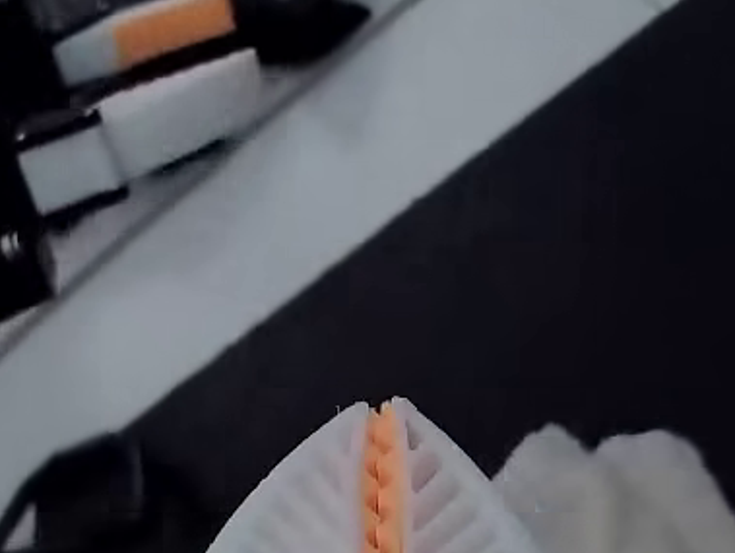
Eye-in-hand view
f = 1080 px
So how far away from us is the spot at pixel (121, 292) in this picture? 72.6 cm
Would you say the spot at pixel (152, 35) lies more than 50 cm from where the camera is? no
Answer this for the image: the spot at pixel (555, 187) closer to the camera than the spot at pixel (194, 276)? yes
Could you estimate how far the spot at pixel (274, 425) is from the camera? 51.1 cm
